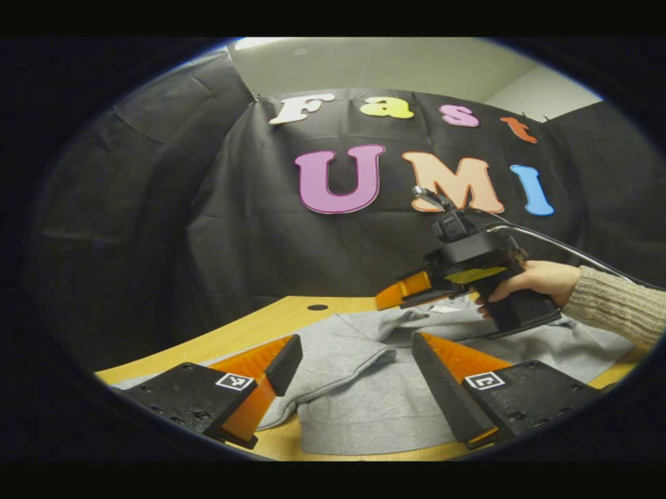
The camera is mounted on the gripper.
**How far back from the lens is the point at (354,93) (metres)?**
0.715 m, roughly.

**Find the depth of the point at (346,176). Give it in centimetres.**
Around 68.8 cm.

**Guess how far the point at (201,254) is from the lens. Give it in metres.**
Roughly 0.715 m from the viewpoint.

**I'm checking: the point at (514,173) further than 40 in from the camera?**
no

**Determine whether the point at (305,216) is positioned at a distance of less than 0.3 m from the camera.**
no

